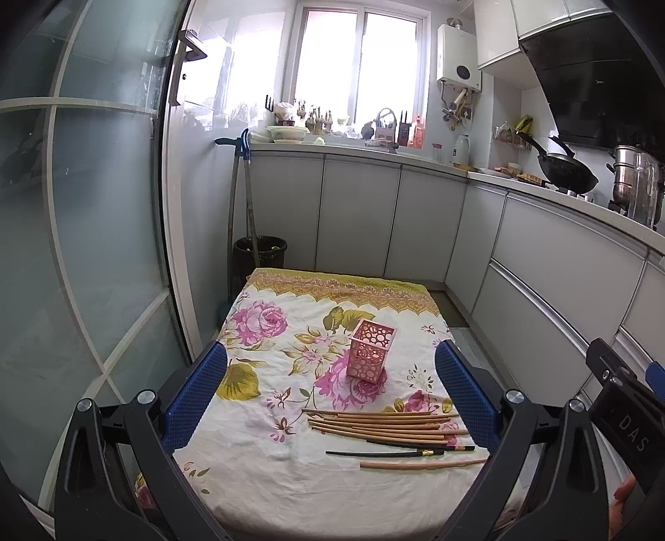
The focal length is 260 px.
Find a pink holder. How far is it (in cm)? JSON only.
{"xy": [363, 348], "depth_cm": 46.3}
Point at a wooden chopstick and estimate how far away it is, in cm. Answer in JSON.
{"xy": [428, 465], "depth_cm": 30.4}
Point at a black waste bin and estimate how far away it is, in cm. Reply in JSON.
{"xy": [239, 273], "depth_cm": 118.4}
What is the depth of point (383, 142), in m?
1.562
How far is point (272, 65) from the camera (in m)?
1.256
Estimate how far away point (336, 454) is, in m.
0.331
